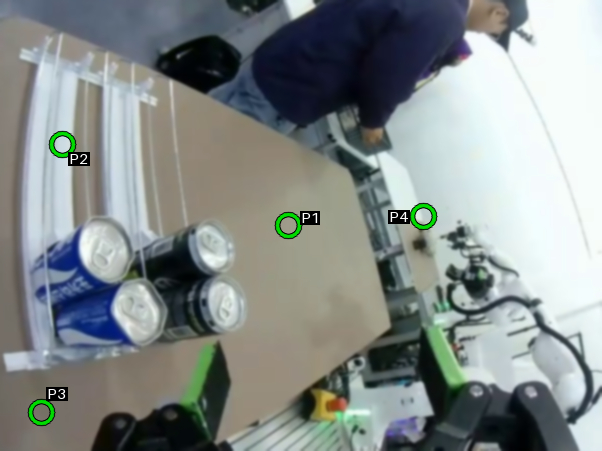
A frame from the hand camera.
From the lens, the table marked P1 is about 80.3 cm away.
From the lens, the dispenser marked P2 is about 36.6 cm away.
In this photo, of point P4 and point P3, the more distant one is point P4.
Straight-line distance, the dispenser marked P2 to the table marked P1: 52.0 cm.
